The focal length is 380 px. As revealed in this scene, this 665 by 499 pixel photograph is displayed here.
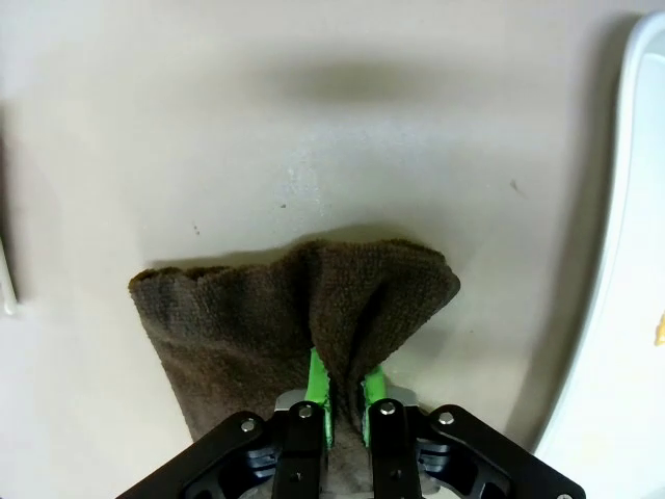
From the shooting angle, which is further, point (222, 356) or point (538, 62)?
point (222, 356)

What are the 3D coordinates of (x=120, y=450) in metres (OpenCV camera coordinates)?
(-0.140, 0.127, 0.199)

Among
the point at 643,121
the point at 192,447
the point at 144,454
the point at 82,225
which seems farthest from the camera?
the point at 144,454

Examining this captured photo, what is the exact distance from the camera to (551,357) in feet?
0.52

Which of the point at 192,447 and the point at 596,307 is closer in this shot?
the point at 192,447

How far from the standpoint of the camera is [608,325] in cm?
14.9

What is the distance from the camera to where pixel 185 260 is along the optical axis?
0.15 m

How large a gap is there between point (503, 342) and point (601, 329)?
0.05 meters

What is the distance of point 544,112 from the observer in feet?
0.41

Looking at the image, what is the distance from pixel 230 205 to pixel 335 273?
0.164 feet

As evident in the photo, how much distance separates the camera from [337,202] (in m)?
0.14

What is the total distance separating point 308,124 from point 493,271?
9.3 centimetres

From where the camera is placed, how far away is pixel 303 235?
0.14 metres

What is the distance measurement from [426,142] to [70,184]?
15.6cm

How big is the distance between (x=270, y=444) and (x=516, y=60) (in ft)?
0.51

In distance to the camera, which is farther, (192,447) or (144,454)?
(144,454)

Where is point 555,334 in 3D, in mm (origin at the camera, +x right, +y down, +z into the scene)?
(104, 36, 154)

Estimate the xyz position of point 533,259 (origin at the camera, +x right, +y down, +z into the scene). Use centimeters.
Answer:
(8.4, 0.1, 14.4)

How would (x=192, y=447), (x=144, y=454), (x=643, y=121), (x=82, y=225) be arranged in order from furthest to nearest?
(x=144, y=454) > (x=82, y=225) > (x=643, y=121) > (x=192, y=447)

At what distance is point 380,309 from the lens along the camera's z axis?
0.426 ft

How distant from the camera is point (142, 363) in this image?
171 mm

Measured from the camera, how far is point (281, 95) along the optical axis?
12.9 cm
